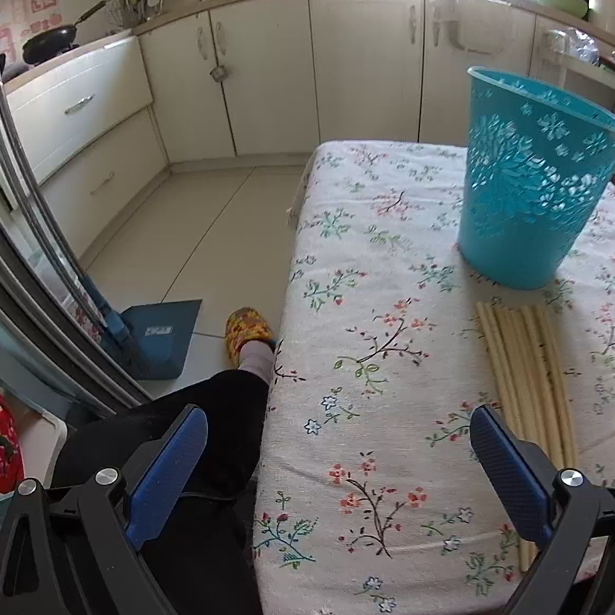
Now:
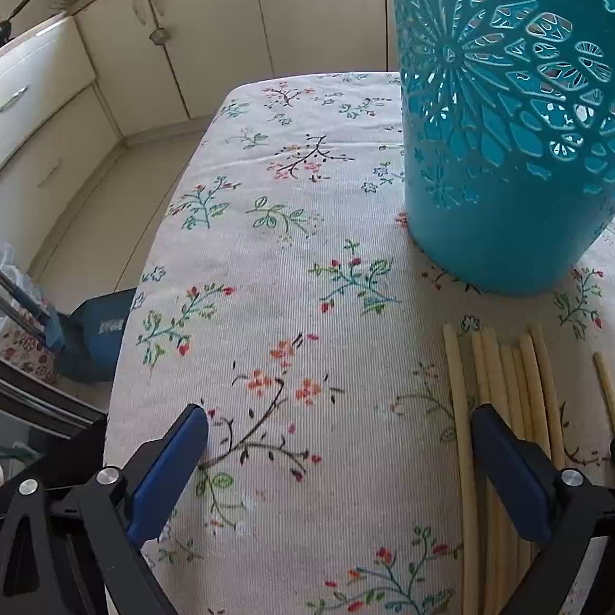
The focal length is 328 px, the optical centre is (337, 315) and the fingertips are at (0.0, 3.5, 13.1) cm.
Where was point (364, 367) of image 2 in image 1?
[445, 315]
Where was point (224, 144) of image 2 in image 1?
[334, 186]
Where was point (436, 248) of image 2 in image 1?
[477, 261]
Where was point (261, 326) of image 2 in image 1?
[386, 292]
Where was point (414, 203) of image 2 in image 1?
[466, 236]
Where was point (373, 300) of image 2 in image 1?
[446, 285]
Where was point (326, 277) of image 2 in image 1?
[419, 272]
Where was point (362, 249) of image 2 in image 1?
[437, 260]
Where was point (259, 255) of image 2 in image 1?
[379, 257]
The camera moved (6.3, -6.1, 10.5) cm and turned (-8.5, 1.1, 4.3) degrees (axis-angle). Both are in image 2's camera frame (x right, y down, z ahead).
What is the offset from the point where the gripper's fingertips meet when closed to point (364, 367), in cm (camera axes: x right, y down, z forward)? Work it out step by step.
Match in image 1: (445, 315)
Lens distortion: small
Corrected for the turn = (445, 315) rotated by (8.5, -1.1, -4.3) degrees = (437, 258)
Parallax in y = 258 - 367 = -109 px
Pixels from centre = 258 - 315 = -57 px
Depth = (focal length * move down - pixels from centre * move ahead) / parallax = (328 * (-6.1) - (-57) * 10.5) / (-109) = (-2000.8 - (-598.5)) / (-109) = -1402.3 / (-109) = 12.9 cm
Right of the camera = (x - centre x) * depth / focal length = (364 - 337) * 12.9 / 328 = 1.1 cm
Down from the camera = (y - centre y) * depth / focal length = (367 - 315) * 12.9 / 328 = 2.0 cm
From the fingertips = (right, down, depth) - fingertips = (1.1, 2.0, 12.9) - (0.0, 3.5, 13.1) = (1.1, -1.5, -0.2) cm
Would closing now pinch that exact spot? maybe
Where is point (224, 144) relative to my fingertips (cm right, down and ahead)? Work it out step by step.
Match in image 1: (334, 186)
Lens distortion: too large to triangulate
Depth by eye: about 21.3 cm
Right of the camera: about -8.5 cm
Down from the camera: about -12.9 cm
From the fingertips = (right, down, depth) - fingertips = (-8.5, -12.9, 21.3) - (0.0, 3.5, 13.1) = (-8.5, -16.4, 8.2) cm
Would closing now pinch that exact spot? no
